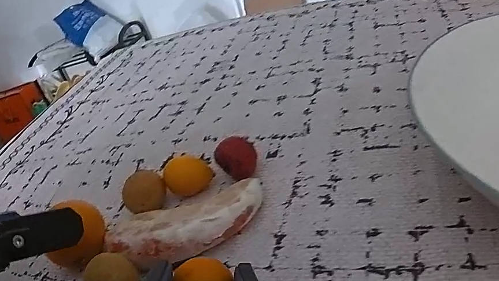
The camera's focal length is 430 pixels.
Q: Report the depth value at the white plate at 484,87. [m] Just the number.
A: 0.206
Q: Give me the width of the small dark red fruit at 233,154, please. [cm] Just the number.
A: 2.5
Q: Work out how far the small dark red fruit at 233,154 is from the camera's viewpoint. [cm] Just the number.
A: 23.8
